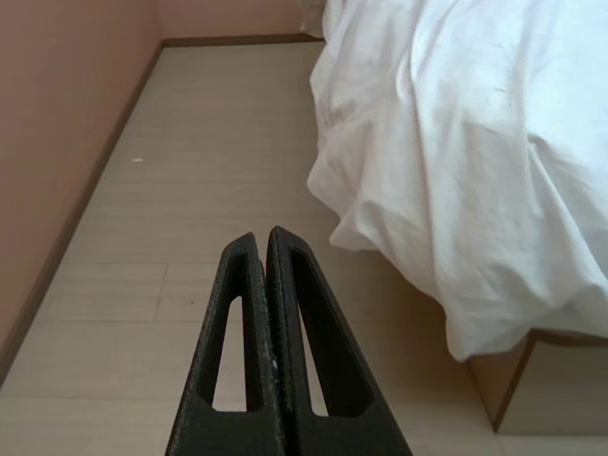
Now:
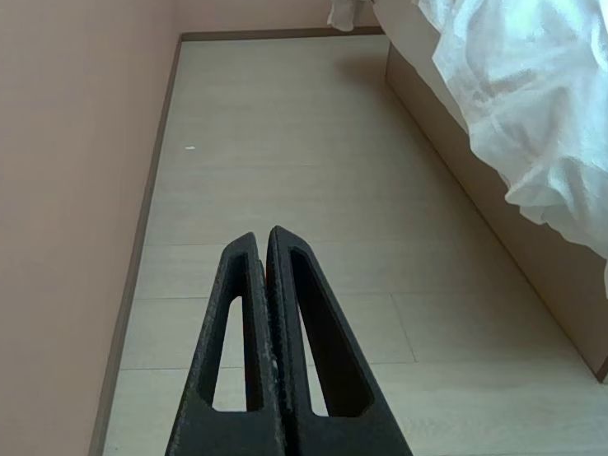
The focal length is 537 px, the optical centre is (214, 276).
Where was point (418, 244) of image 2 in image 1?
[341, 269]
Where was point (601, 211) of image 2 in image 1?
[410, 261]
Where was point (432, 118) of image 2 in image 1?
hidden
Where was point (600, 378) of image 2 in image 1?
[496, 428]
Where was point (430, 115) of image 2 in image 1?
hidden
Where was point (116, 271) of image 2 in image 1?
[2, 295]
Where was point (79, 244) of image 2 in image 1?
out of view
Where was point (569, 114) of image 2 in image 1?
[373, 152]
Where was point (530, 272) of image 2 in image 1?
hidden
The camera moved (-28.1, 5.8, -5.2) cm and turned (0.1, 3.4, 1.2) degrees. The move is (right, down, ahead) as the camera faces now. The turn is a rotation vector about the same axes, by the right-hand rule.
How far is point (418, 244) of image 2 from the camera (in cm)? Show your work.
In image 1: (341, 269)
Lens distortion: small
Without the rotation = (341, 269) rotated by (-0.1, -3.4, -1.2) degrees = (308, 268)
Shift in x = 308 - 418 = -110 px
Pixels from centre = 308 - 214 = 94 px
Depth = (focal length * move right - pixels from centre * move ahead) / shift = (537 * (-28.1) - 94 * (-5.2)) / (-110) = (-15089.7 - (-488.8)) / (-110) = -14600.9 / (-110) = 132.7 cm
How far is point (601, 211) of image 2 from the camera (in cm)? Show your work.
In image 1: (410, 261)
Lens distortion: too large to triangulate
Depth by eye ~ 61.4 cm
